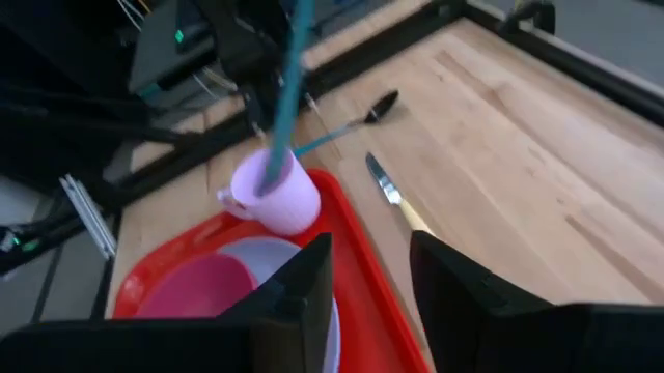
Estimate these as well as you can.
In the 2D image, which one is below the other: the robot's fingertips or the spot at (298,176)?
In the 2D image, the robot's fingertips are below the spot at (298,176).
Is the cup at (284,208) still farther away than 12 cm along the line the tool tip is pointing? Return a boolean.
True
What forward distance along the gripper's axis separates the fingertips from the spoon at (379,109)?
About 43 cm along the axis.
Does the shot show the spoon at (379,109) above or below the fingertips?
In the shot, the spoon at (379,109) is above the fingertips.
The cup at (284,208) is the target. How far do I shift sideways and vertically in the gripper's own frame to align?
The gripper should go 7 cm to the left and 11 cm down.
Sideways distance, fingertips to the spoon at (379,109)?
5 cm to the right, roughly.
